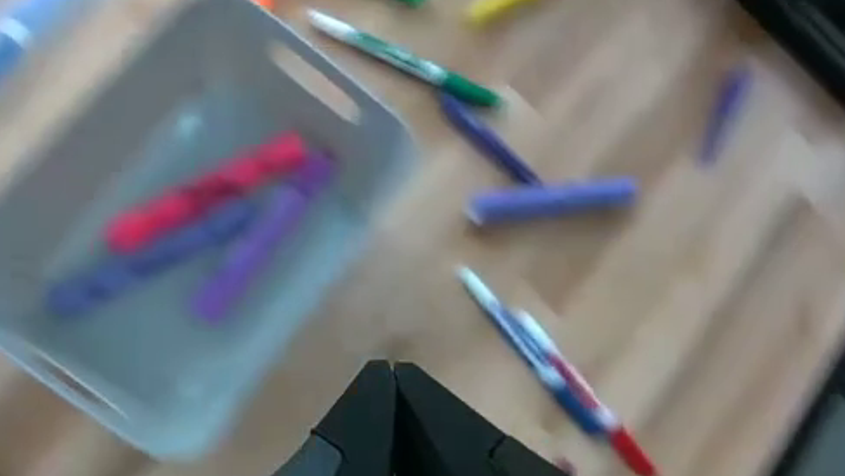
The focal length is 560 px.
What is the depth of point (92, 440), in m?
0.305
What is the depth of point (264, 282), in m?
0.332
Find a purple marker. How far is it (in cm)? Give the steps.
Location: (248, 256)
Edges: (201, 317), (323, 157)
Span in the image = √((323 - 201)² + (317 - 157)²) = 201 px
Physical span ≈ 11.6 cm
Distance = focal length · physical span / span in the image = 560 · 11.6 / 201 = 32.3 cm
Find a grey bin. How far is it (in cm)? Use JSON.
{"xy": [160, 370], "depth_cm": 31.2}
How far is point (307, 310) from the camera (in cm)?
33.8
